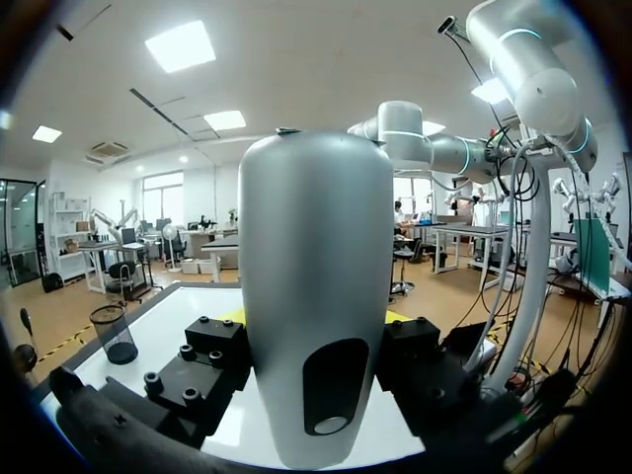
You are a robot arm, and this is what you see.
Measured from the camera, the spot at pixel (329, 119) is 3.2 m away.
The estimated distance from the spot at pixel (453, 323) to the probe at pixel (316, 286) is 2.1 m.
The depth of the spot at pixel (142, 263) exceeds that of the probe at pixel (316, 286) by 2.5 m.
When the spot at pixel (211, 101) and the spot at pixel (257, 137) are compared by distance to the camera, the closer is the spot at pixel (211, 101).
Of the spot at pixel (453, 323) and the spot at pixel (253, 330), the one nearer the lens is the spot at pixel (253, 330).
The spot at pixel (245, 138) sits 3.6 m from the camera.
